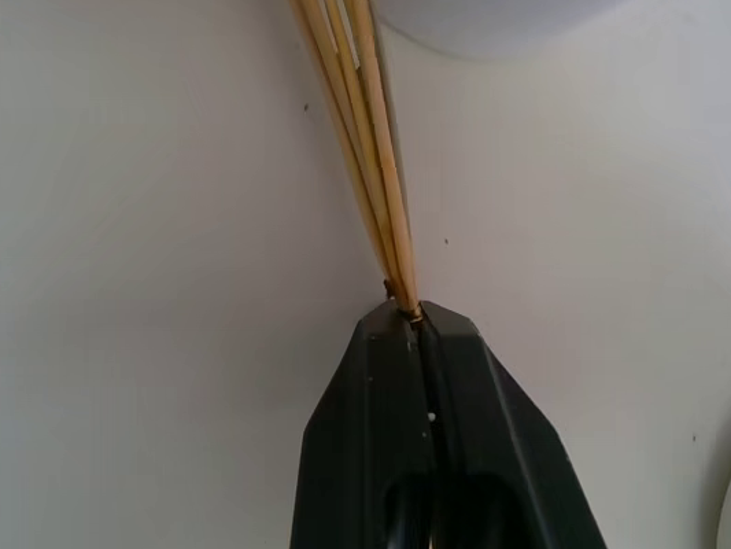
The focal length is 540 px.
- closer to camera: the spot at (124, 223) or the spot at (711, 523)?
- The spot at (124, 223) is closer.
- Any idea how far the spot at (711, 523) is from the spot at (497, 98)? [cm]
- Just about 12.0cm.
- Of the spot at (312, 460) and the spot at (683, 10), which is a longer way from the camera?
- The spot at (683, 10), by depth.
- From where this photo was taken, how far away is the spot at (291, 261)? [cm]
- Depth: 10.1cm.
